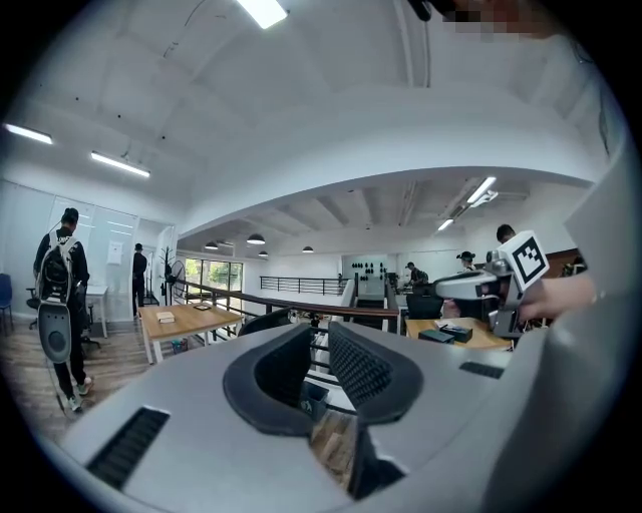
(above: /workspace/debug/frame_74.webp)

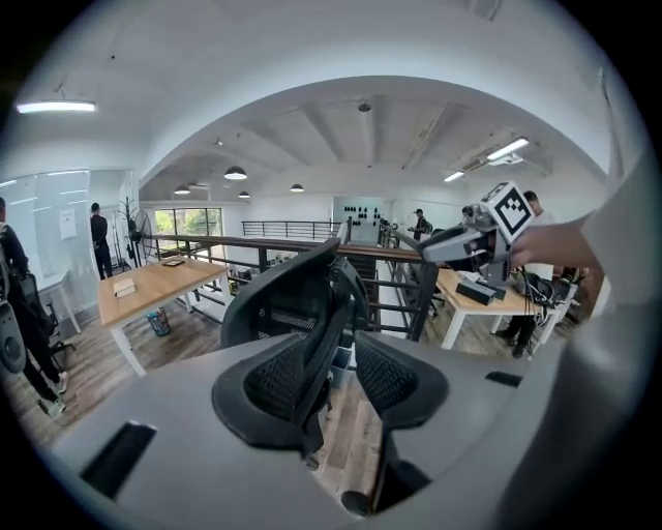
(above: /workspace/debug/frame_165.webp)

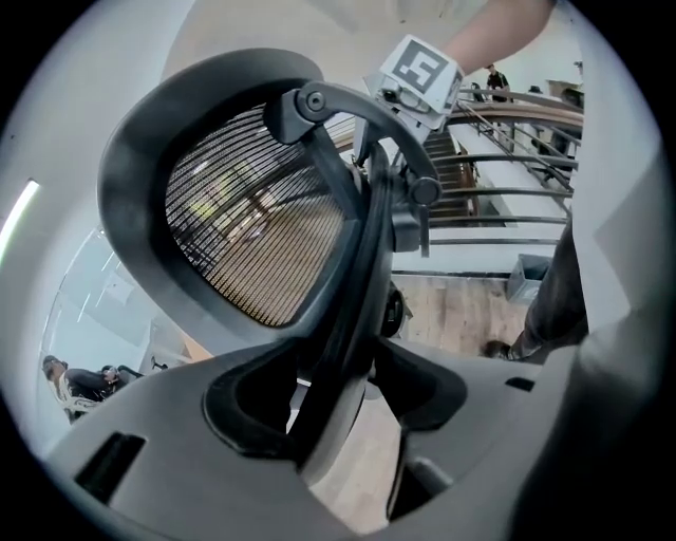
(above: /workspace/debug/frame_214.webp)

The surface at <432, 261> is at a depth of 1.1 m.
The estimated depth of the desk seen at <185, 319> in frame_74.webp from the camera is 1.2 m.
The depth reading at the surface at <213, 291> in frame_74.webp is 2.1 m.
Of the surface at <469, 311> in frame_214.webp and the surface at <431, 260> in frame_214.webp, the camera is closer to the surface at <469, 311> in frame_214.webp.
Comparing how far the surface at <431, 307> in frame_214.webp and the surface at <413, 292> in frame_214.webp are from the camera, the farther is the surface at <413, 292> in frame_214.webp.
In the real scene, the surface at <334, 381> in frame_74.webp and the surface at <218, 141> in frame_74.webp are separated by 4.1 m, point to point.
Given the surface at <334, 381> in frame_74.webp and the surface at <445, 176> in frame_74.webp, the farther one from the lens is the surface at <334, 381> in frame_74.webp.
